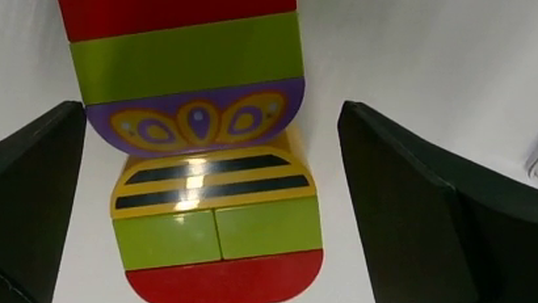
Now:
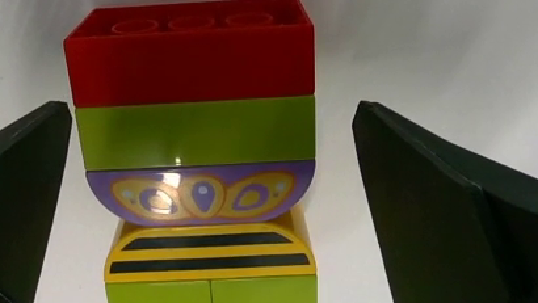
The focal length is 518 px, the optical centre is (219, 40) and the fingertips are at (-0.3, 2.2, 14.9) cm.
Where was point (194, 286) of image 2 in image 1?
[199, 217]
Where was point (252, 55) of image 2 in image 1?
out of view
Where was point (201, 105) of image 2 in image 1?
[189, 30]
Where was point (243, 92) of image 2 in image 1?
[228, 13]
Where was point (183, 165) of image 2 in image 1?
[177, 92]
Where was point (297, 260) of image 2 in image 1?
[296, 182]
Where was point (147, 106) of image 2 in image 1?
[138, 35]
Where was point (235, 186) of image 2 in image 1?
[229, 110]
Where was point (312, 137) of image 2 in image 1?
[299, 54]
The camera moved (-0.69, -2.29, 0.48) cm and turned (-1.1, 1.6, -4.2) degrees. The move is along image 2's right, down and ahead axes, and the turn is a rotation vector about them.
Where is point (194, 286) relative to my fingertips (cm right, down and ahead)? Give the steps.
Match in image 1: (199, 217)
Lens distortion: small
With the camera's turn undone = (199, 217) rotated by (1.1, -1.6, 4.2) degrees = (172, 204)
Disparity in y = 204 - 286 = -82 px
Pixels from centre = 204 - 40 = 164 px
Depth = (focal length * move down - pixels from centre * move ahead) / disparity = (518 * (-2.29) - 164 * 0.48) / (-82) = (-1186.22 - 78.72) / (-82) = -1264.94 / (-82) = 15.4 cm
Right of the camera = (x - centre x) * depth / focal length = (194 - 219) * 15.4 / 518 = -0.7 cm
Down from the camera = (y - centre y) * depth / focal length = (286 - 40) * 15.4 / 518 = 7.3 cm
From the fingertips = (right, down, depth) - fingertips = (-0.7, 7.3, 15.4) - (-0.3, 2.2, 14.9) = (-0.4, 5.1, 0.5) cm
Between the fingers? no
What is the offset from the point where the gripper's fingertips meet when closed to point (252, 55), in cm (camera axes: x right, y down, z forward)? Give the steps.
Match in image 1: out of view, so can't triangulate
Depth ≈ 13.0 cm
Right of the camera = (x - centre x) * depth / focal length = (252 - 219) * 13.0 / 518 = 0.8 cm
Down from the camera = (y - centre y) * depth / focal length = (55 - 40) * 13.0 / 518 = 0.4 cm
From the fingertips = (right, down, depth) - fingertips = (0.8, 0.4, 13.0) - (-0.3, 2.2, 14.9) = (1.1, -1.8, -1.9) cm
Between the fingers? no
